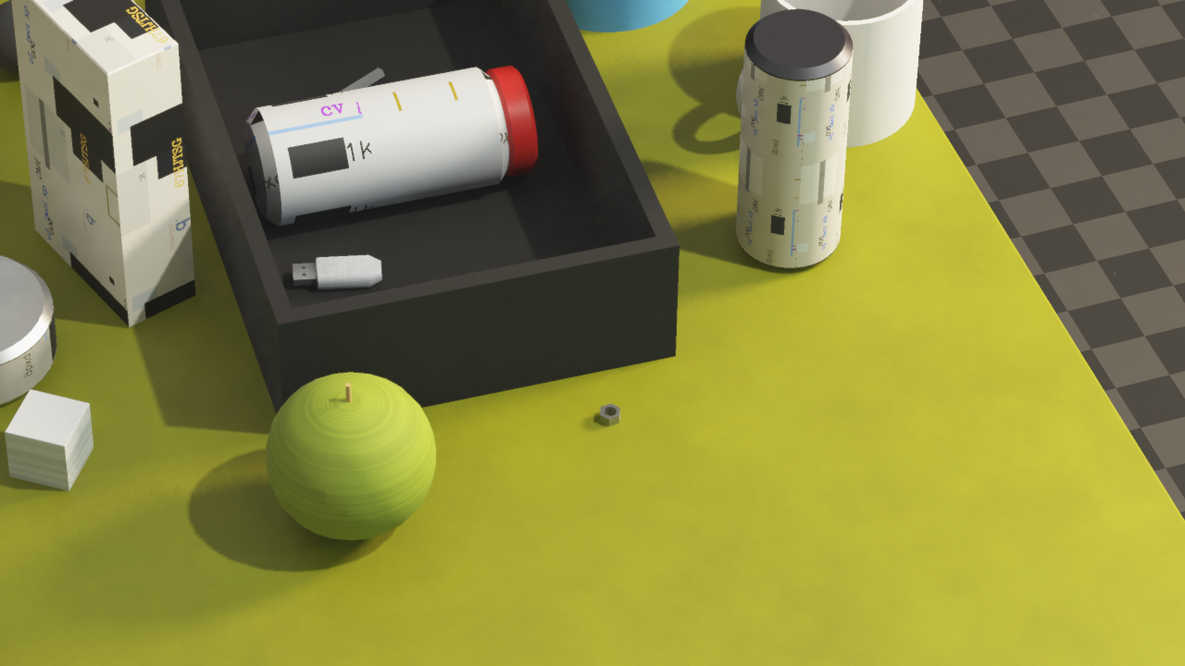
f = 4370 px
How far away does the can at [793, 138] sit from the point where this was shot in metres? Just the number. 2.15
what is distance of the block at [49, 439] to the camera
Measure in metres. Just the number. 2.08
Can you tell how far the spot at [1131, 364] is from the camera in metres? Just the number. 3.25
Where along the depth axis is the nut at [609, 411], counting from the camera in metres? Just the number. 2.14
